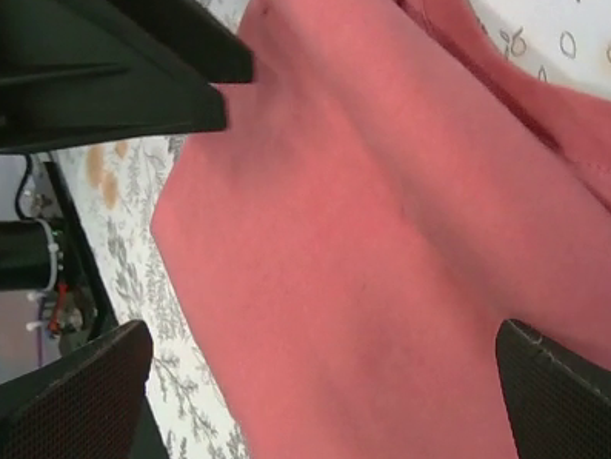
Depth reading at the surface at 139,214?
[1] 0.742 meters
[2] 0.435 meters

2

Is the surface at 424,367 located more distant from the camera compared to the surface at 28,274?
[1] No
[2] Yes

1

Estimate how far the surface at 163,314 lies from the surface at 424,367 in the physical scene.
[1] 0.519 meters
[2] 1.107 meters
[3] 0.243 meters
[4] 0.114 meters

3

From the camera, how far is the surface at 454,282?
[1] 1.442 meters
[2] 0.194 meters
[3] 0.739 meters
[4] 0.378 meters

2

Work out which of the surface at 610,381 and the surface at 160,318 is closer to the camera.
[1] the surface at 160,318
[2] the surface at 610,381

2

What depth would a depth sensor at the camera report for the surface at 163,314?
[1] 0.184 meters
[2] 0.405 meters

2

